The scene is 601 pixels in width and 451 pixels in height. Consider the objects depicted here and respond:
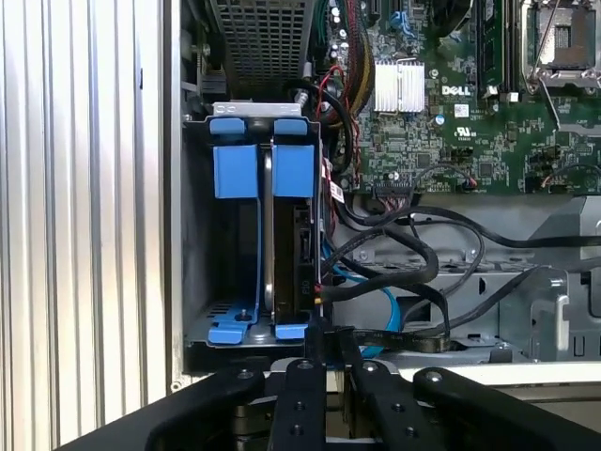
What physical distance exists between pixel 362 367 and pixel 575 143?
35.2 cm

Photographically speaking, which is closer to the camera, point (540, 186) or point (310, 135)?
point (310, 135)

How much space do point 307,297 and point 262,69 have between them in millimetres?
169

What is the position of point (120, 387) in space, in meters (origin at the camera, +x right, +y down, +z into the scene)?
(-0.161, 0.141, 0.332)

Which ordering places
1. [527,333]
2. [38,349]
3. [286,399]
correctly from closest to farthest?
[286,399] < [527,333] < [38,349]

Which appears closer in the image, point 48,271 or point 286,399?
point 286,399

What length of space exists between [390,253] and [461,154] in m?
0.108

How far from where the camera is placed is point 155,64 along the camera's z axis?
1.105ft

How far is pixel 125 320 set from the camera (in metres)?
0.333

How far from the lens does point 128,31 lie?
1.098ft

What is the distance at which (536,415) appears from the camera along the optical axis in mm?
79

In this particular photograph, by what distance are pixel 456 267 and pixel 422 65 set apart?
0.585 feet

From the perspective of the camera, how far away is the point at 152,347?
0.335 m

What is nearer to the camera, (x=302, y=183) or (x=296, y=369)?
(x=296, y=369)

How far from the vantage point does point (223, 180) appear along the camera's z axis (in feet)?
0.611

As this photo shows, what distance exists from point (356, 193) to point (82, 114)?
25.5cm

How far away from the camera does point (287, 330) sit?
0.187 m

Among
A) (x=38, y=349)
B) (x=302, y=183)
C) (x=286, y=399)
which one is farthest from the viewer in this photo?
(x=38, y=349)

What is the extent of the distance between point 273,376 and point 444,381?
0.148 ft

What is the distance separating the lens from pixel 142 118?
335 mm

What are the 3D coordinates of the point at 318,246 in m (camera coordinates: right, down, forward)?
(0.010, 0.009, 0.198)

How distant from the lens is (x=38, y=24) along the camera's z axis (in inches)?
12.89

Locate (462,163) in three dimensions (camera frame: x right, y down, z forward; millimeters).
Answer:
(147, -61, 334)
